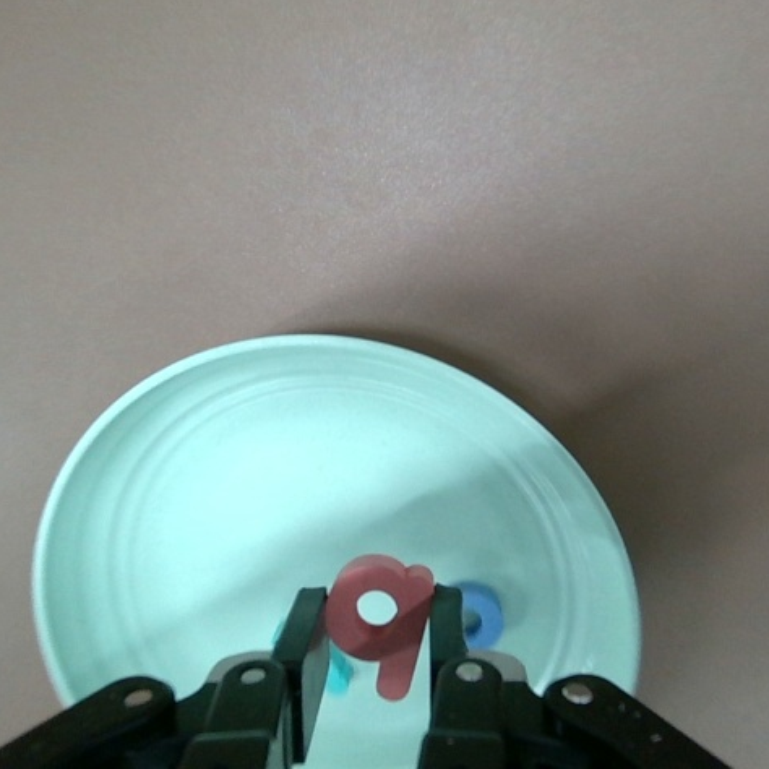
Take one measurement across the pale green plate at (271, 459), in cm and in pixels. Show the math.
Physical size ≈ 17.5 cm
Edges: (43, 523), (605, 509)
Apparent size = √((605 − 43)² + (523 − 509)²) = 562 px
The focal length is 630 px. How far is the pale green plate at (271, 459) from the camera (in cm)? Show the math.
Depth = focal length × physical size / apparent size = 630 × 17.5 / 562 = 19.6 cm
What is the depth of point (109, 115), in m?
0.20
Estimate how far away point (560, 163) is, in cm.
18.6
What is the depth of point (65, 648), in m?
0.21
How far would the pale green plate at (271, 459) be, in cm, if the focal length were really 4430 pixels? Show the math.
Depth = focal length × physical size / apparent size = 4430 × 17.5 / 562 = 137.9 cm
